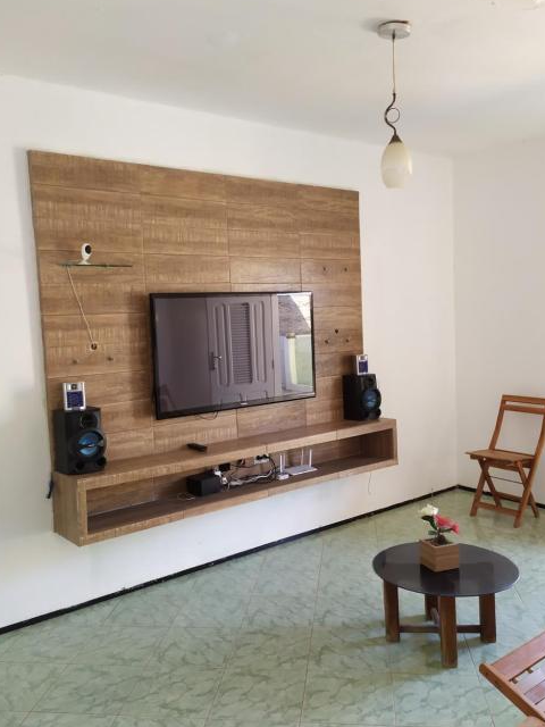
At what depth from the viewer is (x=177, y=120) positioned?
359cm

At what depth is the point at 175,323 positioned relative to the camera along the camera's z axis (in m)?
3.50

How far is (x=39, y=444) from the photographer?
317 cm

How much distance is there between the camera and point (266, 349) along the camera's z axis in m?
3.89

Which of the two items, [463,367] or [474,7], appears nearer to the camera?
[474,7]

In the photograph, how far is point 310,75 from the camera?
3.12 m

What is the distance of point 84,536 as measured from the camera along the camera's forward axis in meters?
2.99

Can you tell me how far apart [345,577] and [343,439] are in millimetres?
1012

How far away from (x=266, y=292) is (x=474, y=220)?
2.03 metres

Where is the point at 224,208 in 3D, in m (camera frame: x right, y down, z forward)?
(-0.28, -0.91, 3.78)

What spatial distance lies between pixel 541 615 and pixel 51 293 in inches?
112

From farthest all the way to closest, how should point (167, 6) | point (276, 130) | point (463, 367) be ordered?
point (463, 367)
point (276, 130)
point (167, 6)

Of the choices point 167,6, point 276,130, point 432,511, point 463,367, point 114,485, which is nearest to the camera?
point 167,6

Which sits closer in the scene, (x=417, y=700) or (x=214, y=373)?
(x=417, y=700)

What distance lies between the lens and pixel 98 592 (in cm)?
340

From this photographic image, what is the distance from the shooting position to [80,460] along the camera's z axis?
3078 millimetres

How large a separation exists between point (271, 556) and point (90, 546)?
1.15 m

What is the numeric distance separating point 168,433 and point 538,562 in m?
2.25

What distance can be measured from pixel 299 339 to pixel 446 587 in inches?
74.3

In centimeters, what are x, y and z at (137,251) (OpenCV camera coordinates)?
(-72, -60, 344)

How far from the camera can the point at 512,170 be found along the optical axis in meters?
4.67

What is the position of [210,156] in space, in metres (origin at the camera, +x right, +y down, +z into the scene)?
(-0.36, -1.20, 3.74)
